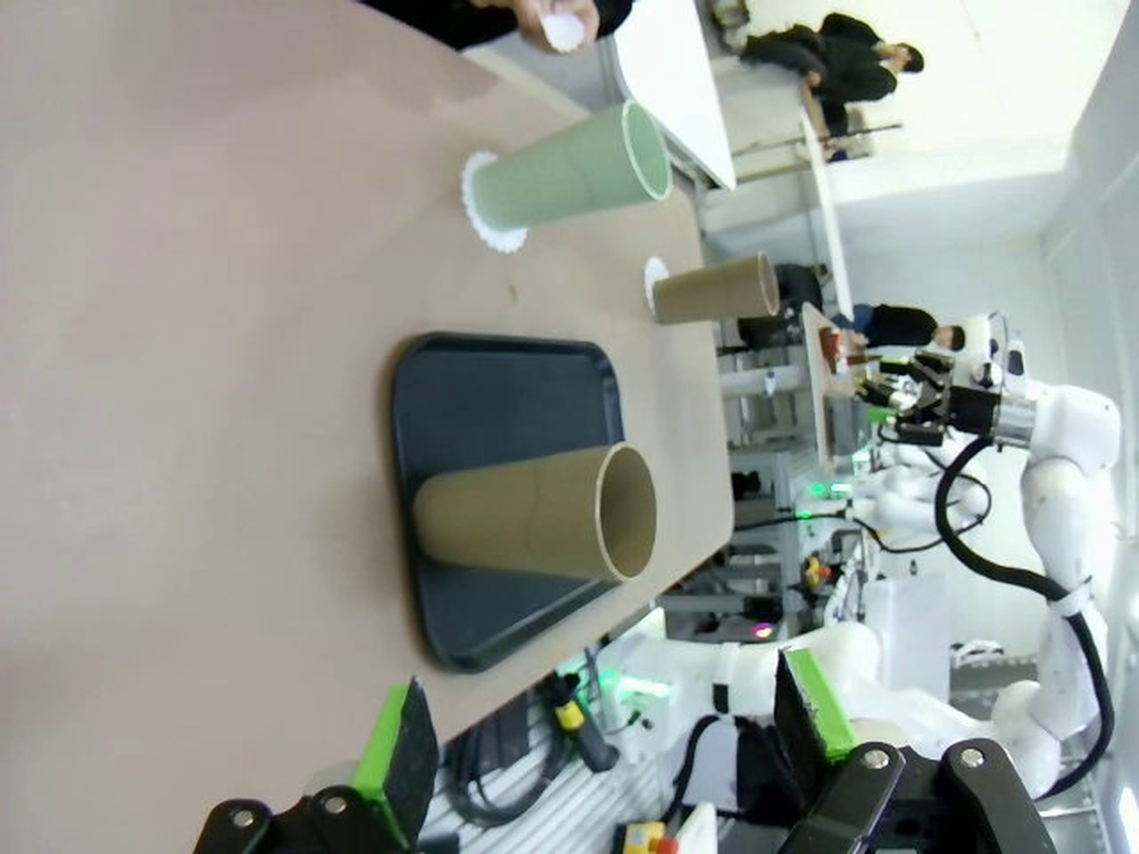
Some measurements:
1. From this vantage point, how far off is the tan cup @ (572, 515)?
0.365 meters
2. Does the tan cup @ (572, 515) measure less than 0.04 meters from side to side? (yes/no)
no
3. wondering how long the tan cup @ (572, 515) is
0.167 meters
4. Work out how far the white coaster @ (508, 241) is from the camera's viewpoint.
0.585 meters
